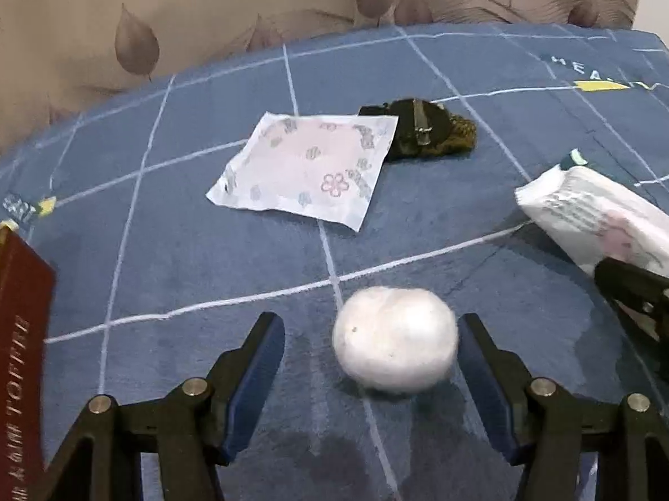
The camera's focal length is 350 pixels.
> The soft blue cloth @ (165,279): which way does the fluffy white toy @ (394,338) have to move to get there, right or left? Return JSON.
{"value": "left"}
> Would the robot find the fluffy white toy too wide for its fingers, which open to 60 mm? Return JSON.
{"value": false}
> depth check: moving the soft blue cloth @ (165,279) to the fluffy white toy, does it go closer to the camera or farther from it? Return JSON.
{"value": "closer"}
